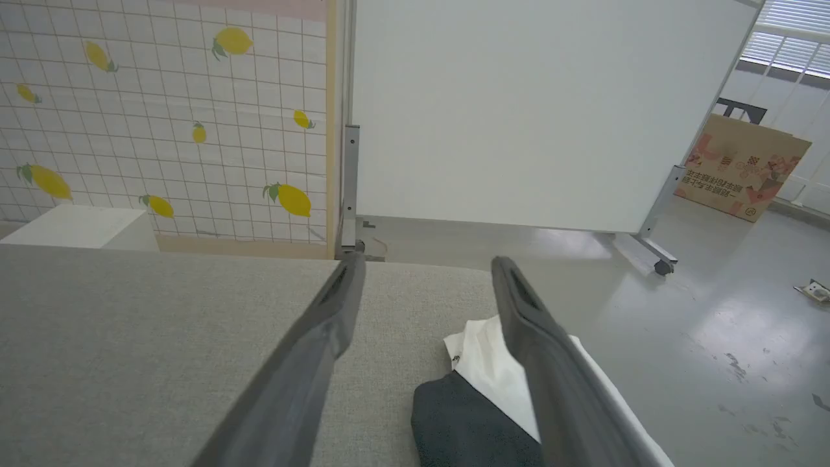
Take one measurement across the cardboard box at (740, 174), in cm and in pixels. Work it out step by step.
Physical size ≈ 49.1 cm
Opposite edges: (726, 213), (758, 125)
Apparent size = √((758 - 726)² + (213 - 125)²) = 94 px
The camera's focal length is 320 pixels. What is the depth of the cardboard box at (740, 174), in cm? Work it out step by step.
Depth = focal length · physical size / apparent size = 320 · 49.1 / 94 = 167.1 cm
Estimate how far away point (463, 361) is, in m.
0.25
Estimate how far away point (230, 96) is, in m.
0.70
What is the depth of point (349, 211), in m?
1.07
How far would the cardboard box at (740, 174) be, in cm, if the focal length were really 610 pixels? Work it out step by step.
Depth = focal length · physical size / apparent size = 610 · 49.1 / 94 = 318.6 cm
